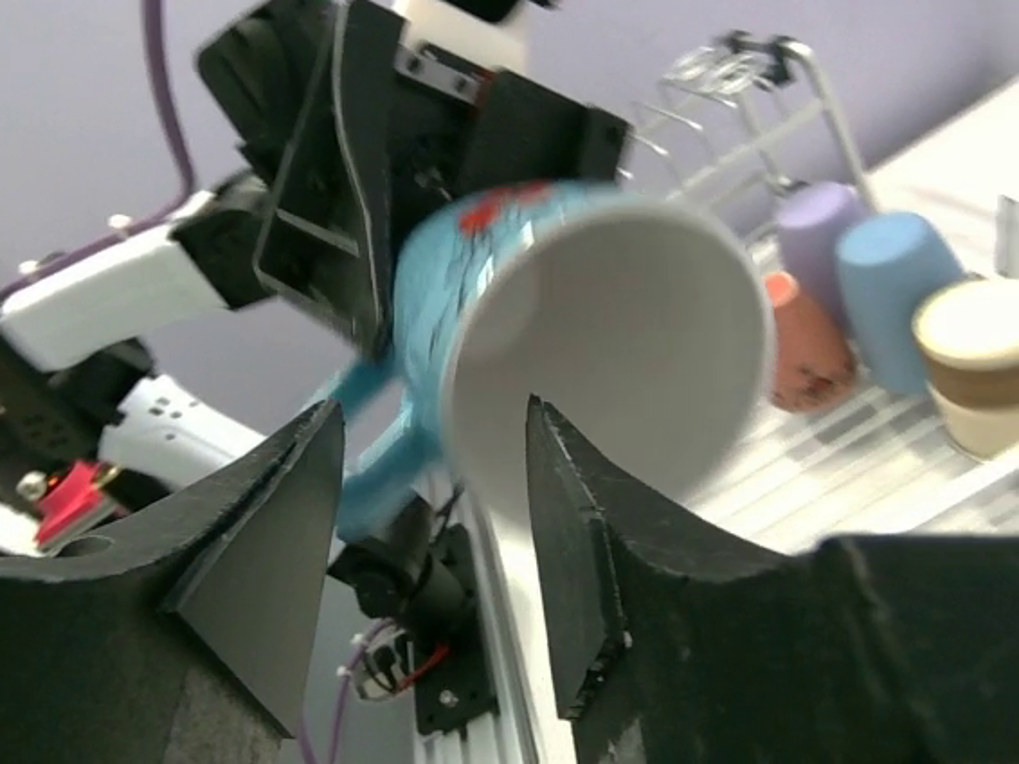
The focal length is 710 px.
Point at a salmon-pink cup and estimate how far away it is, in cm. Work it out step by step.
Position in the image: (816, 366)
Edges: (808, 294), (815, 409)
Apparent size = √((815 - 808)² + (409 - 294)²) = 115 px
Actual size ≈ 8.4 cm
Distance from the camera = focal length · actual size / apparent size = 710 · 8.4 / 115 = 51.9 cm
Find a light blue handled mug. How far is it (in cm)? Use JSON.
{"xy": [600, 300], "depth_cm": 20.1}
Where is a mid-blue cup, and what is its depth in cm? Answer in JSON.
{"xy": [893, 258], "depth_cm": 42.5}
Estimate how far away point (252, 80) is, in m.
0.311
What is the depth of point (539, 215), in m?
0.144
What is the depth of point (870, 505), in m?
0.476
